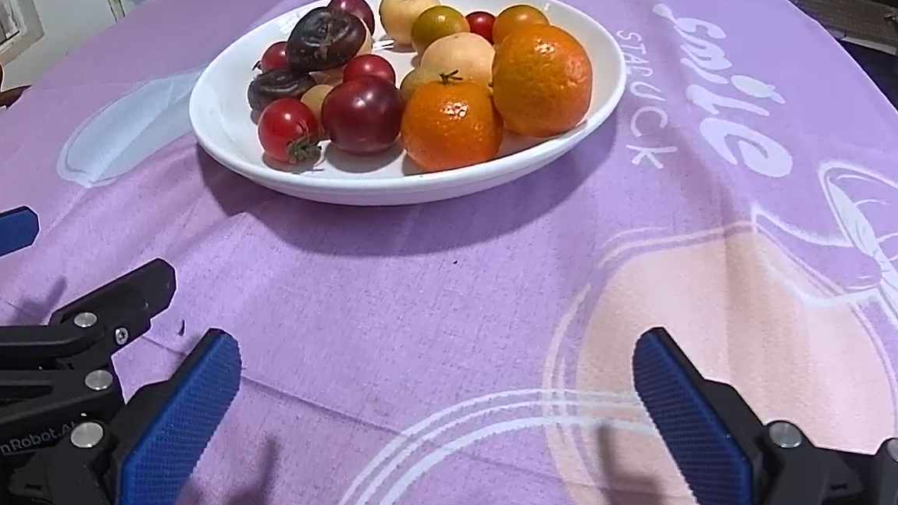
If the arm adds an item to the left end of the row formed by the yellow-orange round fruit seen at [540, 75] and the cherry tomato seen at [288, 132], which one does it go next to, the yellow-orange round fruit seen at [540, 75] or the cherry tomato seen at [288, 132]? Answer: the cherry tomato
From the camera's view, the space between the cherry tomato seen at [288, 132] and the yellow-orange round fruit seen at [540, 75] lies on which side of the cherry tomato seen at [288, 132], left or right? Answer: right
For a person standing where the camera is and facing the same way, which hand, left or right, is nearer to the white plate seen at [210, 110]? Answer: left
